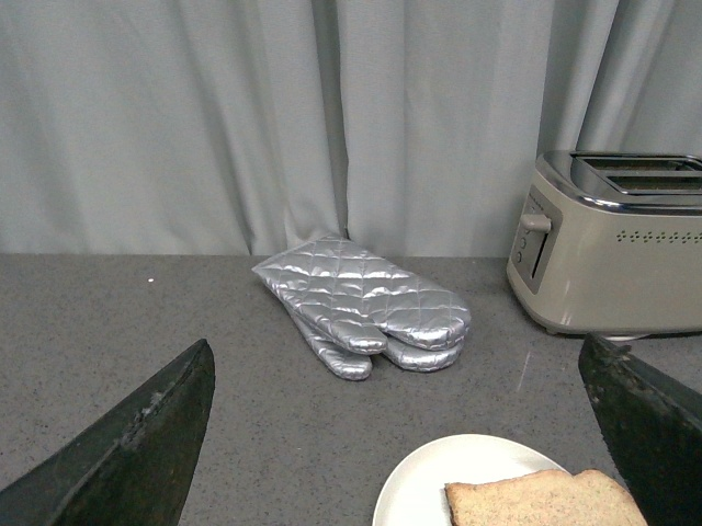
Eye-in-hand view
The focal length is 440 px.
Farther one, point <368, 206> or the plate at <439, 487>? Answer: Point <368, 206>.
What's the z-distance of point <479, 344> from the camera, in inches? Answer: 20.7 in.
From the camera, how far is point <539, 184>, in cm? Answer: 50.3 cm.
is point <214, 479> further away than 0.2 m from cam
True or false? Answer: True.
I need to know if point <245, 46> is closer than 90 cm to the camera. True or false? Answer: True.
